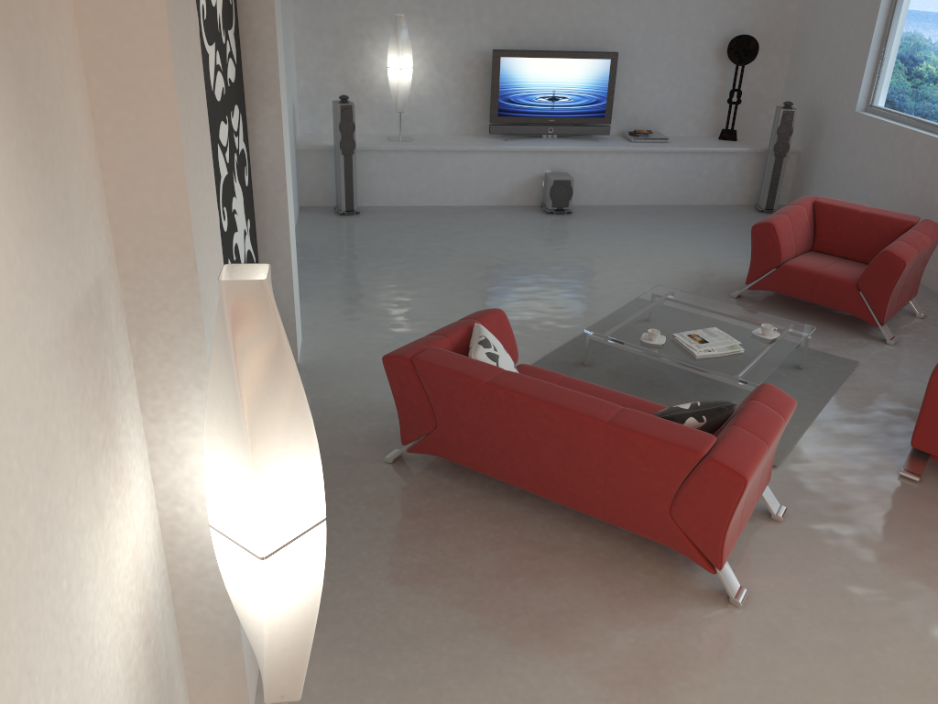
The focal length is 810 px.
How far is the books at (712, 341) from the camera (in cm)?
514.9
